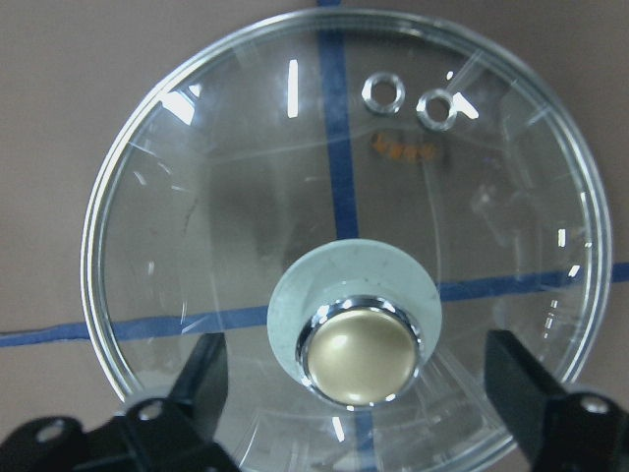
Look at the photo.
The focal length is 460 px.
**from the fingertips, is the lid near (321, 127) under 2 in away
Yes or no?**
no

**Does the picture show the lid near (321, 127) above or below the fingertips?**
above

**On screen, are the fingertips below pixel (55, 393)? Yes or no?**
no

